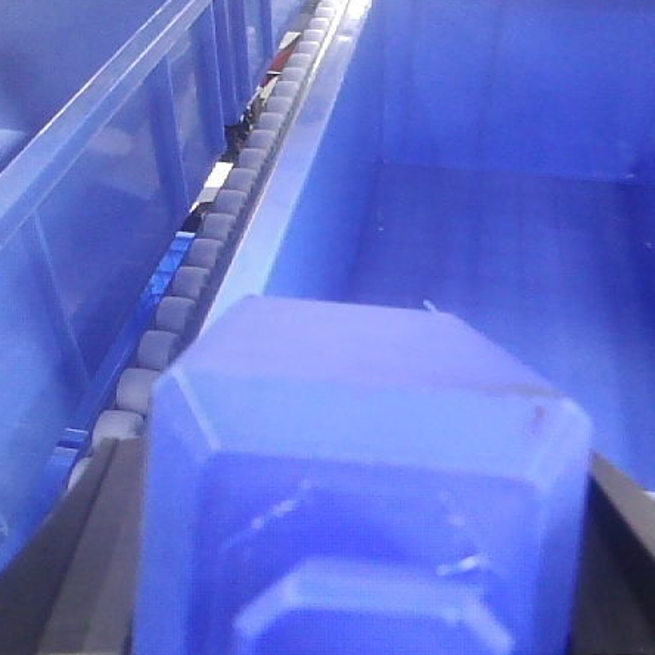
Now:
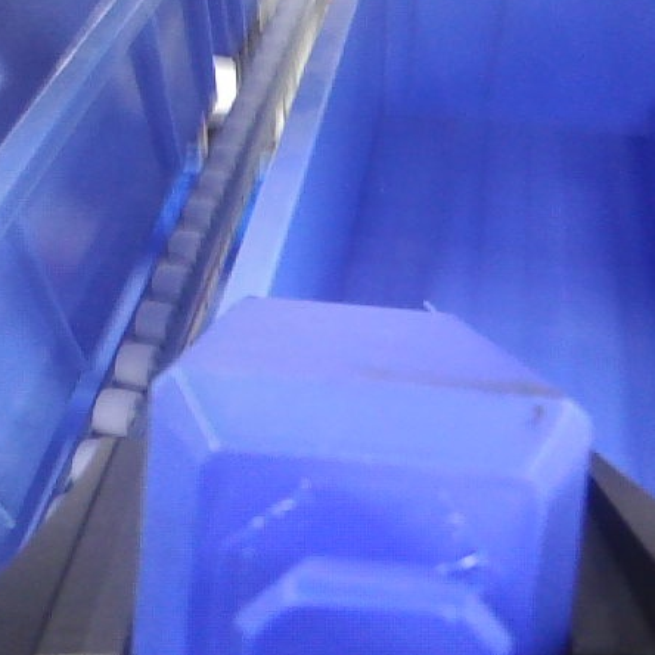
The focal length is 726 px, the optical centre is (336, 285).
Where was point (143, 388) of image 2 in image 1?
[144, 410]
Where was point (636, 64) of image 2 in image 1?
[619, 115]
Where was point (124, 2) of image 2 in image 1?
[140, 45]
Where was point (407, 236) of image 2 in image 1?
[405, 272]
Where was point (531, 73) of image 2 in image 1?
[521, 125]
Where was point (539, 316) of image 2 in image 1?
[535, 343]
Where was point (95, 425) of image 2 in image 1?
[95, 444]
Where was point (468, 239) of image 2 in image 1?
[464, 275]
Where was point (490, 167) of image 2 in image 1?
[484, 212]
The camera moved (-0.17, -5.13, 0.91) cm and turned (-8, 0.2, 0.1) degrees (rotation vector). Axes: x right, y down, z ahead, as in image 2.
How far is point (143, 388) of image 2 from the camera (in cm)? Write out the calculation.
In image 1: (144, 410)
Lens distortion: small
Corrected for the turn = (144, 410) rotated by (8, -0.2, -0.1) degrees = (144, 308)
Parallax in y = 308 - 388 = -80 px
Pixels from centre = 308 - 285 = 23 px
Depth = (focal length * move down - pixels from centre * move ahead) / parallax = (726 * (-5.13) - 23 * 0.91) / (-80) = (-3724.38 - 20.93) / (-80) = -3745.31 / (-80) = 46.8 cm
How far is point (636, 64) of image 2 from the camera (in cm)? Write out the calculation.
In image 1: (619, 115)
Lens distortion: small
Corrected for the turn = (619, 115) rotated by (8, -0.2, -0.1) degrees = (628, 4)
Parallax in y = 4 - 64 = -60 px
Pixels from centre = 4 - 285 = -281 px
Depth = (focal length * move down - pixels from centre * move ahead) / parallax = (726 * (-5.13) - (-281) * 0.91) / (-60) = (-3724.38 - (-255.71)) / (-60) = -3468.67 / (-60) = 57.8 cm
